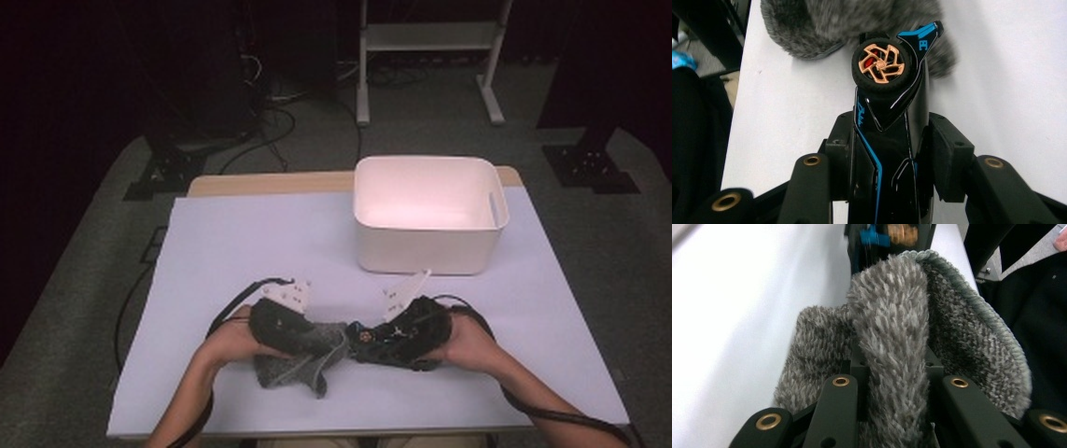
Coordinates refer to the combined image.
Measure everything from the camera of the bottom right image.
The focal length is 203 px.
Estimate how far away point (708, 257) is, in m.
0.165
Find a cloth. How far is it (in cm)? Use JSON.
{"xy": [891, 331], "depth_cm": 7.5}
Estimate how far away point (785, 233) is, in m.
0.197
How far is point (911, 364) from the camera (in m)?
0.073
